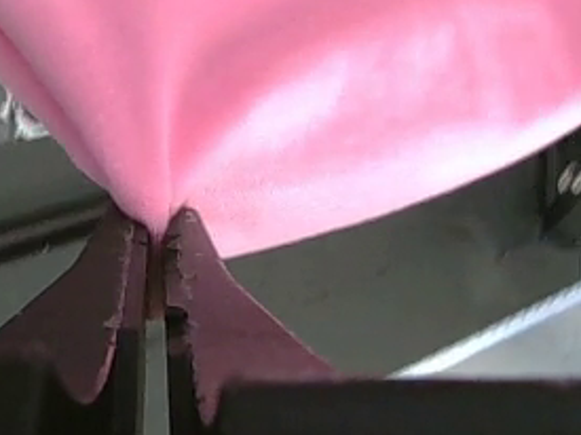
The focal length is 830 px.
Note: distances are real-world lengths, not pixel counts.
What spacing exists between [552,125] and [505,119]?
0.53 inches

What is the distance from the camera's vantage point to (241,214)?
0.16 metres

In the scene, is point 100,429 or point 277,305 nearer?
point 100,429

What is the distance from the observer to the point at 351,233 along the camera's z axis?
0.38 metres

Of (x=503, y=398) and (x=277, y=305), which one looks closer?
(x=503, y=398)

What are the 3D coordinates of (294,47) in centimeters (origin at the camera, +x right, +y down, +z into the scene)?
(0.1, -3.7, 18.0)

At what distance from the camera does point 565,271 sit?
479 mm

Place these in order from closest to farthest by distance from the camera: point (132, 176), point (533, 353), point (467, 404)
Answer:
point (467, 404)
point (132, 176)
point (533, 353)

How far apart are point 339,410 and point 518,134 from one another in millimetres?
175

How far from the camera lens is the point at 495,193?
0.42 m

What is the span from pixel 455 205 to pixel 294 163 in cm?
25.4

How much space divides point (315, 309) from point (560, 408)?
34.2 centimetres

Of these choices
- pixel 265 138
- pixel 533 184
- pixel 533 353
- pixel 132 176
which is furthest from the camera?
pixel 533 353

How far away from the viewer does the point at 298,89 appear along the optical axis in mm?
172

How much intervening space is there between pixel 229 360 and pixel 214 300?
1.8cm

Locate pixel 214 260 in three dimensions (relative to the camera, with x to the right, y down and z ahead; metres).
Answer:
(-0.011, 0.006, 0.117)

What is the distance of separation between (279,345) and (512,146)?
0.418ft

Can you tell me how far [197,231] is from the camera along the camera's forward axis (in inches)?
5.14

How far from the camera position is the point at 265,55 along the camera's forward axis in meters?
0.17

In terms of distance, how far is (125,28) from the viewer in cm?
16.6

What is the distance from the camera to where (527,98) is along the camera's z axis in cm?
20.4

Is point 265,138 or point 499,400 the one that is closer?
point 499,400

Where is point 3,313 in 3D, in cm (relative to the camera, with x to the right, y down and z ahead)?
(-10.3, 3.5, 28.9)
